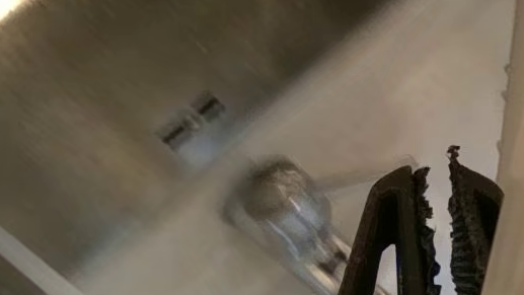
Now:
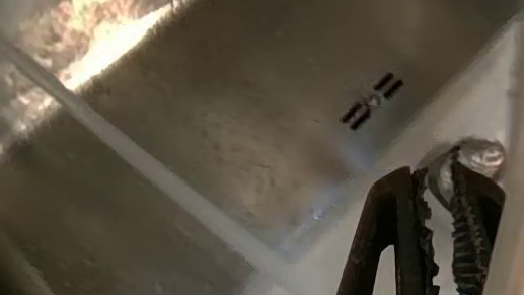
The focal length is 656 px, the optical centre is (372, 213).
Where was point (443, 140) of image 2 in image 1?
[259, 167]
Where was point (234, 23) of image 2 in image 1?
[59, 37]
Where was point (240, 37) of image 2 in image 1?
[65, 50]
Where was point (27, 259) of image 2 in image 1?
out of view
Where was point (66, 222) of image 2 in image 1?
out of view
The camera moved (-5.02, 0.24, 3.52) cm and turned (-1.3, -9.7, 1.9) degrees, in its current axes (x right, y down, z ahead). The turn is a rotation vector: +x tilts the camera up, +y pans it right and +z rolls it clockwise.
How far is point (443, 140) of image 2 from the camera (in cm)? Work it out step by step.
In image 1: (259, 167)
Lens distortion: small
With the camera's turn undone = (259, 167) rotated by (1.3, 9.7, -1.9) degrees = (369, 155)
Disparity in x = 369 − 443 = -74 px
Pixels from centre = 369 − 372 = -3 px
Depth = (focal length × move right − pixels from centre × move ahead) ÷ disparity = (656 × (-5.02) − (-3) × 3.52) ÷ (-74) = (-3293.12 − (-10.56)) ÷ (-74) = -3282.56 ÷ (-74) = 44.4 cm
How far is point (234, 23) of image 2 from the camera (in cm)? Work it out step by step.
In image 1: (59, 37)
Lens distortion: small
With the camera's turn undone = (59, 37) rotated by (1.3, 9.7, -1.9) degrees = (179, 41)
Disparity in x = 179 − 234 = -55 px
Pixels from centre = 179 − 372 = -193 px
Depth = (focal length × move right − pixels from centre × move ahead) ÷ disparity = (656 × (-5.02) − (-193) × 3.52) ÷ (-55) = (-3293.12 − (-679.36)) ÷ (-55) = -2613.76 ÷ (-55) = 47.5 cm
